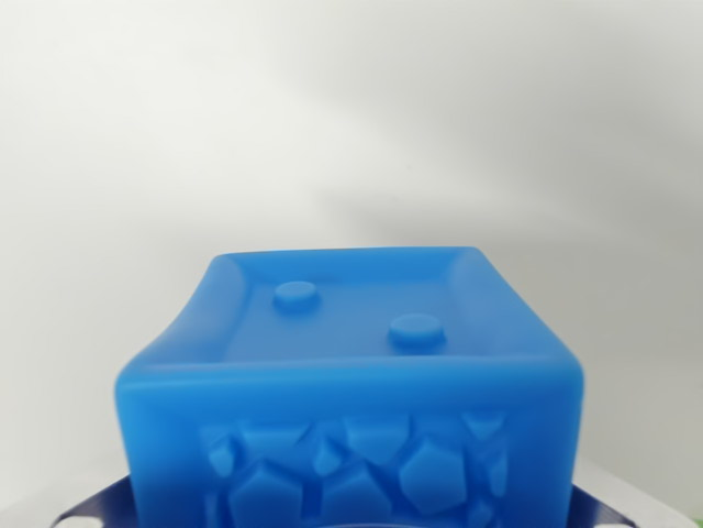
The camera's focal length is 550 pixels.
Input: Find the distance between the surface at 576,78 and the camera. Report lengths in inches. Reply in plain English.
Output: Its depth is about 6.7 inches.
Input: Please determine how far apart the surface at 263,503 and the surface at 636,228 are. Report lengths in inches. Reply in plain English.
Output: Somewhere around 6.2 inches.
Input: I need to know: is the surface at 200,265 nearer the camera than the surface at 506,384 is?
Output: No
